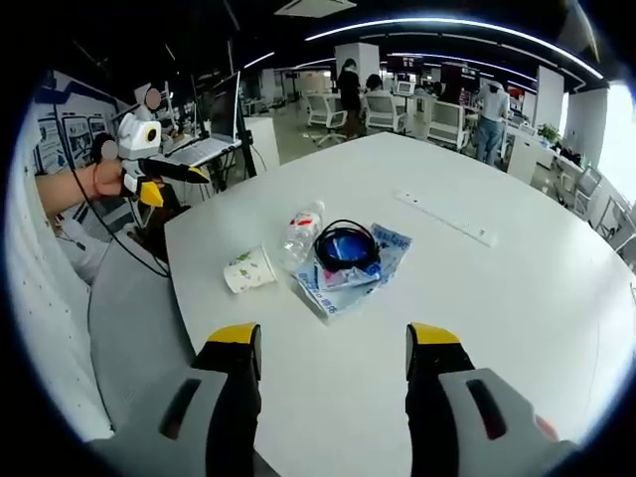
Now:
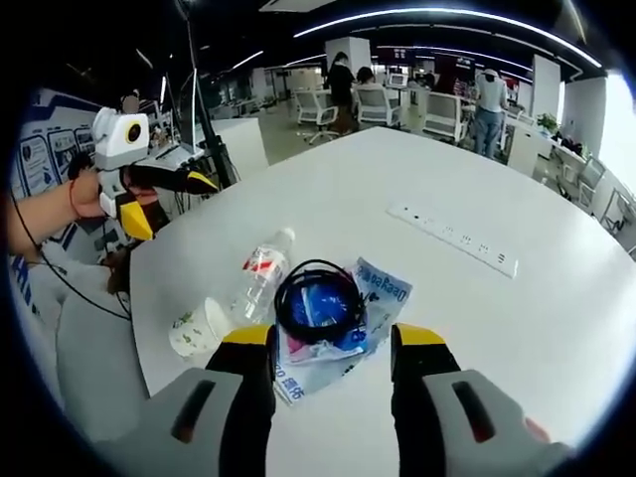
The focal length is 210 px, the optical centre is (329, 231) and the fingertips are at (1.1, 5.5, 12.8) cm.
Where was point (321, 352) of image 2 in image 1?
[350, 277]
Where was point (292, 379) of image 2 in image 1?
[327, 300]
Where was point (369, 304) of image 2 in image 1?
[382, 251]
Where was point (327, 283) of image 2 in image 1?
[352, 236]
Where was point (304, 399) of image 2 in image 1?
[336, 314]
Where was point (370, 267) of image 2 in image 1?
[381, 229]
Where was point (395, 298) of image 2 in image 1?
[399, 248]
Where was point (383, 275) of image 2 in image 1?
[391, 233]
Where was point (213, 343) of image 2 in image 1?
[268, 274]
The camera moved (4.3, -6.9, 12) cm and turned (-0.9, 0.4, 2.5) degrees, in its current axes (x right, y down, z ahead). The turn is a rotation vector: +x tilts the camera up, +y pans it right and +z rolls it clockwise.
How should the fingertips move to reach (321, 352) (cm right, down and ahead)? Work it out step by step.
Match in image 1: (350, 277)
Lens distortion: too large to triangulate
Estimated depth ≈ 20.4 cm
Right of the camera ≈ -0.9 cm
Down from the camera ≈ 13.4 cm
From the fingertips = (right, down, depth) − fingertips = (-0.9, 13.4, 20.4) − (1.1, 5.5, 12.8) = (-2.0, 7.9, 7.6) cm
Would the fingertips close on that exact spot? no
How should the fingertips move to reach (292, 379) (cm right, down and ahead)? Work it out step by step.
Match in image 1: (327, 300)
Lens distortion: too large to triangulate
Estimated depth ≈ 19.6 cm
Right of the camera ≈ -4.2 cm
Down from the camera ≈ 17.2 cm
From the fingertips = (right, down, depth) − fingertips = (-4.2, 17.2, 19.6) − (1.1, 5.5, 12.8) = (-5.3, 11.7, 6.8) cm
Would the fingertips close on that exact spot? no
